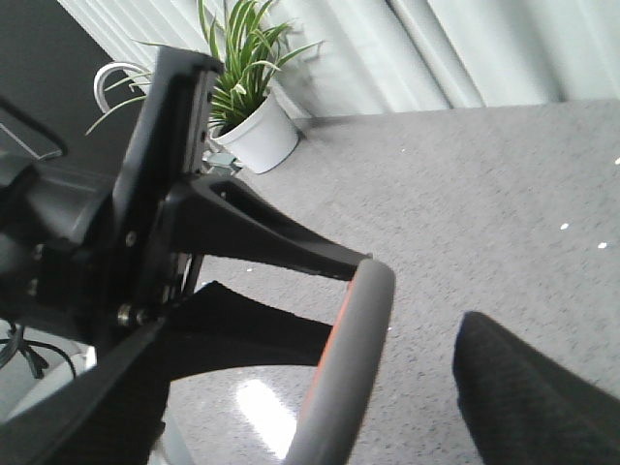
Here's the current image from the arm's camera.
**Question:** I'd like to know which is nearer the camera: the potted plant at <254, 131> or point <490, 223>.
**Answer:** point <490, 223>

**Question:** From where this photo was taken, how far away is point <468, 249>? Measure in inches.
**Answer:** 20.9

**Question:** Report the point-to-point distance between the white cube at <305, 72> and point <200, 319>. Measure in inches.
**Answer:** Not in frame

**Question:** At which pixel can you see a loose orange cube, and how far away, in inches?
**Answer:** Not in view

